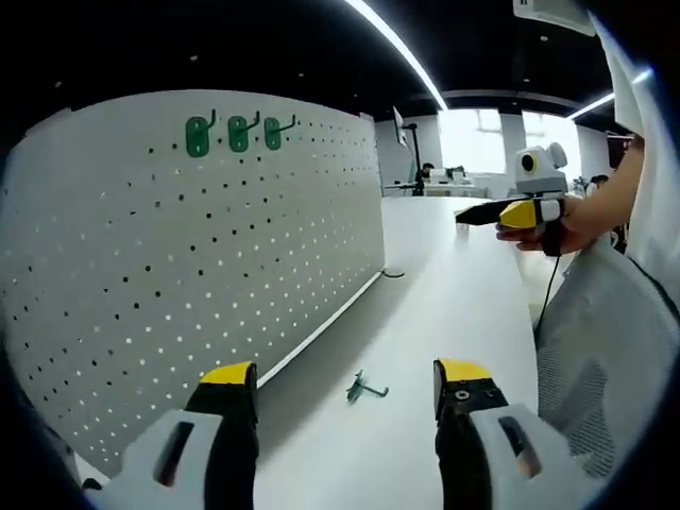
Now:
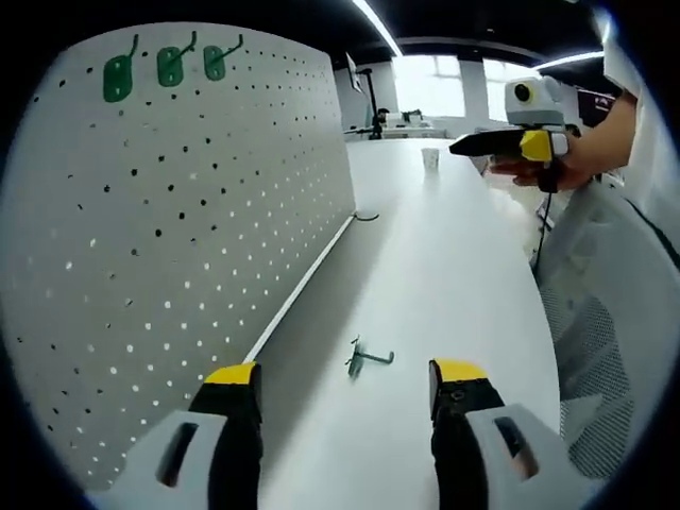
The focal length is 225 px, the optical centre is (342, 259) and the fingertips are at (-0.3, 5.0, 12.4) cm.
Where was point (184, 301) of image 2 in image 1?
[211, 327]
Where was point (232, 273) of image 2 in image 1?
[255, 313]
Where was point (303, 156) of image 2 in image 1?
[341, 216]
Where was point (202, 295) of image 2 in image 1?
[227, 326]
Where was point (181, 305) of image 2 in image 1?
[207, 330]
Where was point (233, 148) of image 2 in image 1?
[283, 207]
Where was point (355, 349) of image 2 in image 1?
[357, 380]
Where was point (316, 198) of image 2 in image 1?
[348, 253]
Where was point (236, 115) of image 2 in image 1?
[288, 179]
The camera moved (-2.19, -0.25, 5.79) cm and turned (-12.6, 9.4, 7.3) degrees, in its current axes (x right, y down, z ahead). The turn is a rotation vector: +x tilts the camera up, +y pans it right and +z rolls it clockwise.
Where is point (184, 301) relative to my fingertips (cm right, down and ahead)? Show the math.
Same point in image 1: (211, 327)
Lens distortion: too large to triangulate
Estimated depth ≈ 15.3 cm
Right of the camera ≈ -13.4 cm
Down from the camera ≈ 3.5 cm
From the fingertips = (right, down, depth) - fingertips = (-13.4, 3.5, 15.3) - (-0.3, 5.0, 12.4) = (-13.1, -1.5, 2.9) cm
If I closed now, would that point be between the fingertips? no
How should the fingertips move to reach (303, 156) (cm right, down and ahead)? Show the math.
Same point in image 1: (341, 216)
Lens distortion: too large to triangulate
Estimated depth ≈ 29.5 cm
Right of the camera ≈ -5.7 cm
Down from the camera ≈ -14.7 cm
From the fingertips = (right, down, depth) - fingertips = (-5.7, -14.7, 29.5) - (-0.3, 5.0, 12.4) = (-5.4, -19.7, 17.1) cm
If I closed now, would that point be between the fingertips? no
